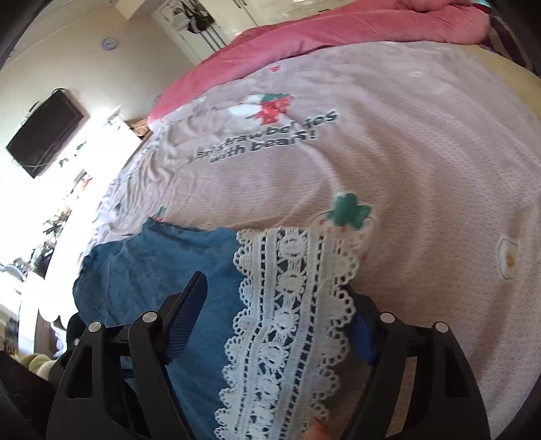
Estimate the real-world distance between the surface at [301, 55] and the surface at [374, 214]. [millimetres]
approx 536 mm
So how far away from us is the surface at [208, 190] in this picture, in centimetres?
The surface at [208, 190] sits about 26.8 cm away.
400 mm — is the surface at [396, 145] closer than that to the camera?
yes
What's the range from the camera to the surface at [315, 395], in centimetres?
That's 7.2 cm.
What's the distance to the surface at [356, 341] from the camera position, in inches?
The camera is 2.9 in from the surface at [356, 341].
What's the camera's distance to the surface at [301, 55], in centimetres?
The camera is 42.4 cm from the surface at [301, 55].
